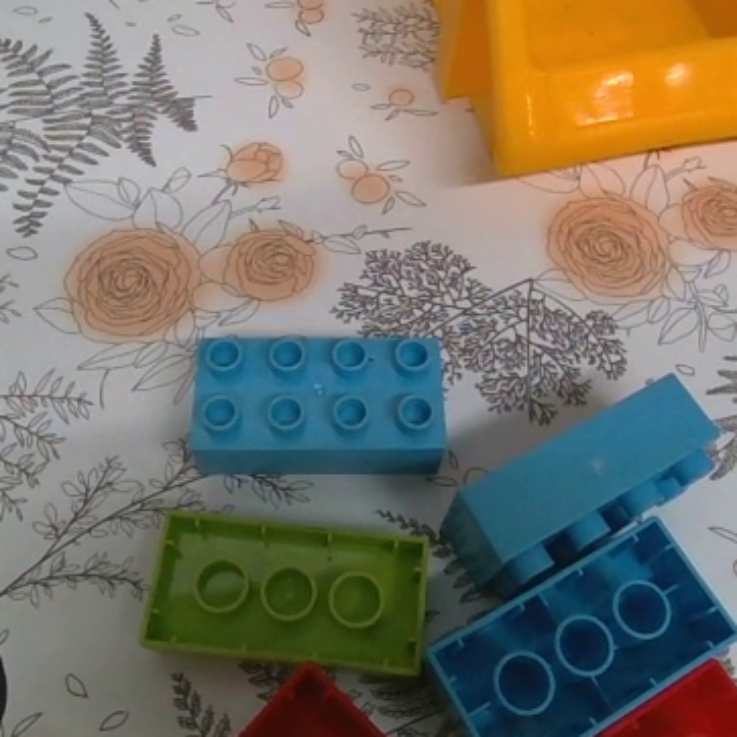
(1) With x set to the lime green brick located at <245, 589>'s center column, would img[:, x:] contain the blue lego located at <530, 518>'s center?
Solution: Yes
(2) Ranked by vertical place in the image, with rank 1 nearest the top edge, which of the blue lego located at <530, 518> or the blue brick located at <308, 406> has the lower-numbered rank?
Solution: The blue brick
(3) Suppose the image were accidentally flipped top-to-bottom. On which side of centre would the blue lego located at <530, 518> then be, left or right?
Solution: Right
